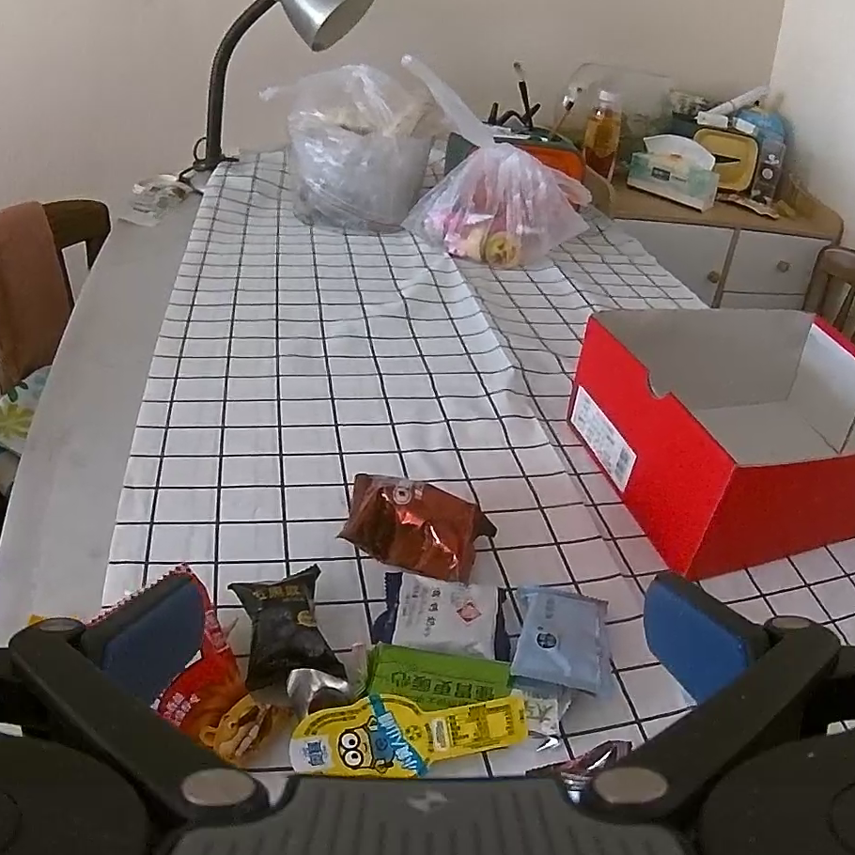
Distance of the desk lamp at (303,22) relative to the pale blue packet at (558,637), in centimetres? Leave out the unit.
87.9

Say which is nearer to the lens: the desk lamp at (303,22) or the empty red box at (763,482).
empty red box

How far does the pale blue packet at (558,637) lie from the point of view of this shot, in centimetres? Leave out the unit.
38.5

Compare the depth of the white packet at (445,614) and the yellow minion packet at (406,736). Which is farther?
white packet

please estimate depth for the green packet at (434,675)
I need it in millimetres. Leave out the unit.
362

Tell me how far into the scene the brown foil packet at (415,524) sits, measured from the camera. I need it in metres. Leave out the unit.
0.423

